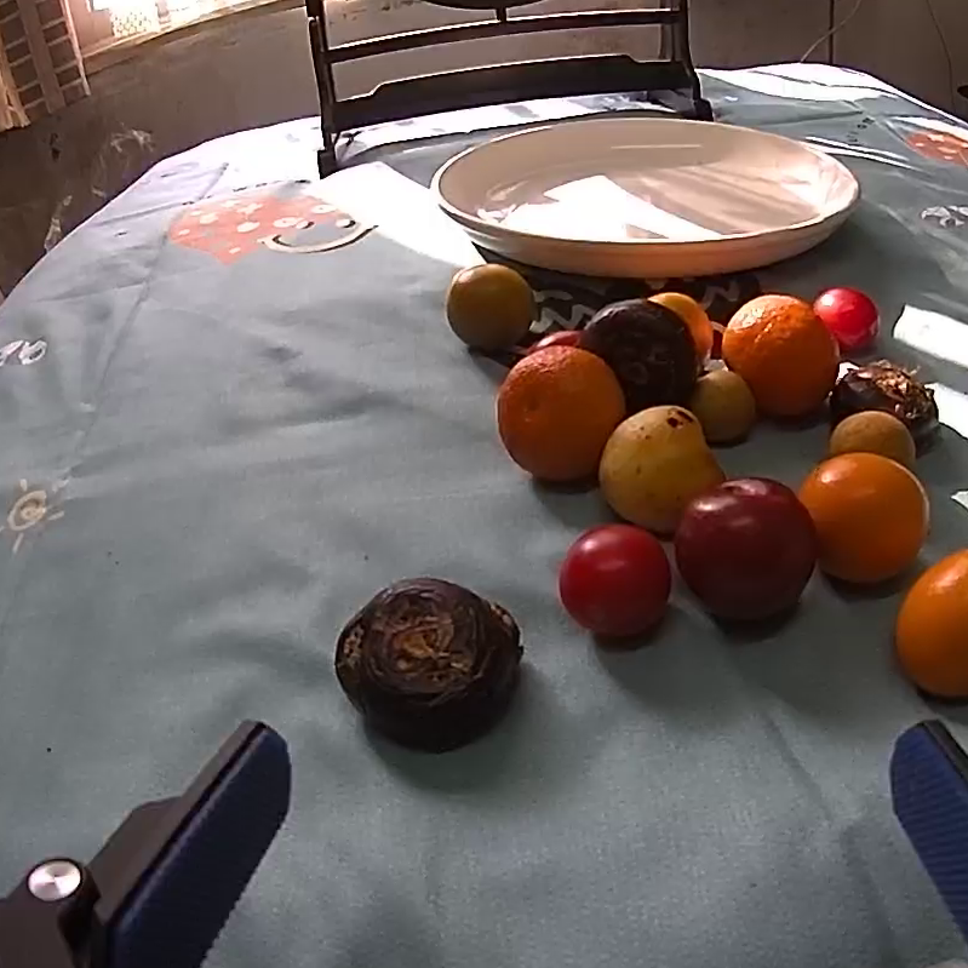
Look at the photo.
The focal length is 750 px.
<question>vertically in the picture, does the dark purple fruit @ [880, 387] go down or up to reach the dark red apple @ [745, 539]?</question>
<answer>down</answer>
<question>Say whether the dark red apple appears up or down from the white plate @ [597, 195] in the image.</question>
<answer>down</answer>
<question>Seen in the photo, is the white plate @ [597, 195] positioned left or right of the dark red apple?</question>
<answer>left</answer>
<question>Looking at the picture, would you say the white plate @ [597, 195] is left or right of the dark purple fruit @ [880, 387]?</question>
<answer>left</answer>
